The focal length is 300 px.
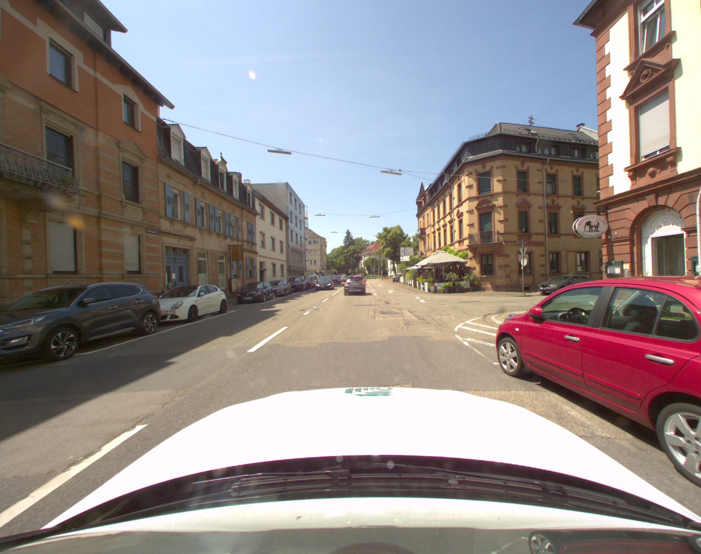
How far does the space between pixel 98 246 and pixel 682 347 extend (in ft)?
53.7

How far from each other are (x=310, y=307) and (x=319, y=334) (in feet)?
23.7

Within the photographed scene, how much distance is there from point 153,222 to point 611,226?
20.2 meters

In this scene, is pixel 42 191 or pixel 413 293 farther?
pixel 413 293

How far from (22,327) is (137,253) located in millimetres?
9374

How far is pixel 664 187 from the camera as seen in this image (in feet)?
27.8

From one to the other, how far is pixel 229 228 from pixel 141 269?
10231mm

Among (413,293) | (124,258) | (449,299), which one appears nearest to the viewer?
(124,258)

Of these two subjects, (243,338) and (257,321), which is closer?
(243,338)

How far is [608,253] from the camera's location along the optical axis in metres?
10.6

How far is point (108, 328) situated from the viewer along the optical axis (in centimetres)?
793

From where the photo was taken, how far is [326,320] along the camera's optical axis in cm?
1018

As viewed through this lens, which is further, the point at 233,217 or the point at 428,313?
the point at 233,217

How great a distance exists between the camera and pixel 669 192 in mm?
8322

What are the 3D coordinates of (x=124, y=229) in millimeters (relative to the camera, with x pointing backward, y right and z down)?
(-13633, -9985, -2084)

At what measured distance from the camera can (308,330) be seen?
8.47 meters

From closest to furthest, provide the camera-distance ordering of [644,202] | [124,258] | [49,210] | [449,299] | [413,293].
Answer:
[644,202], [49,210], [124,258], [449,299], [413,293]

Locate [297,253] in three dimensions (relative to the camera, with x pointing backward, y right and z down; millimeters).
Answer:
(-48367, -8516, -3695)

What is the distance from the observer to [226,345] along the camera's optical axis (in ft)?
23.6

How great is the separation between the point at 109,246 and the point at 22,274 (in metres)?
3.31

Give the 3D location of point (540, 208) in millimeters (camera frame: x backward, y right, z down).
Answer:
(-24348, 16190, -5770)

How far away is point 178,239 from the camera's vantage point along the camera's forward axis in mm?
17367

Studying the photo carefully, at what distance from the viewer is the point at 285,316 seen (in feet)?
39.6
